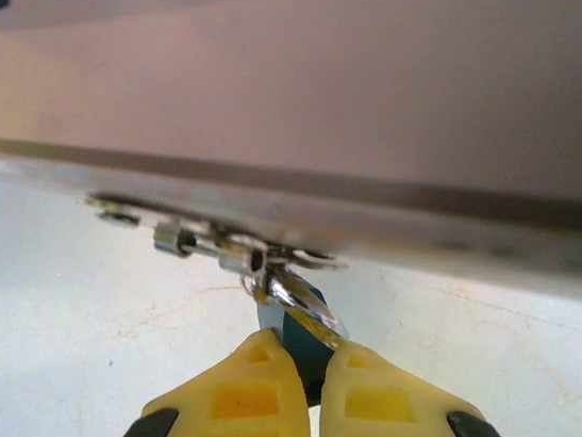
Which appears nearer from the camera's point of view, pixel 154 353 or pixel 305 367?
pixel 305 367

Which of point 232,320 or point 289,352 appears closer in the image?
point 289,352

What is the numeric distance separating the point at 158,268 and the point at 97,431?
63 mm

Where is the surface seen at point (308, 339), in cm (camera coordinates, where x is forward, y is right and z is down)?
(8.9, 0.4, 2.6)

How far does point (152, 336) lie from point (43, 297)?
0.067m

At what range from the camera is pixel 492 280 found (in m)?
0.095

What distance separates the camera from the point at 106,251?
164 millimetres

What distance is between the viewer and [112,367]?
15.3 centimetres

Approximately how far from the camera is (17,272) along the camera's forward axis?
0.192 m

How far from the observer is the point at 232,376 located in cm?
7.5

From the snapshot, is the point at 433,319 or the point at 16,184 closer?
the point at 433,319

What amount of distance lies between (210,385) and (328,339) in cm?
2.7

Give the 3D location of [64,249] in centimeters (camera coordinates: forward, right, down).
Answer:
(17.8, -9.5, 1.3)

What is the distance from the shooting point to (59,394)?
16.6 centimetres

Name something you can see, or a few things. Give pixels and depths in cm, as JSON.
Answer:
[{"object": "tiny blue-bodied silvery padlock", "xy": [294, 326], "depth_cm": 9.0}]

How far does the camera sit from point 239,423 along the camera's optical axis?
61mm

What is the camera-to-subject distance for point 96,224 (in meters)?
0.170

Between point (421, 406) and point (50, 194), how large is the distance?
183mm
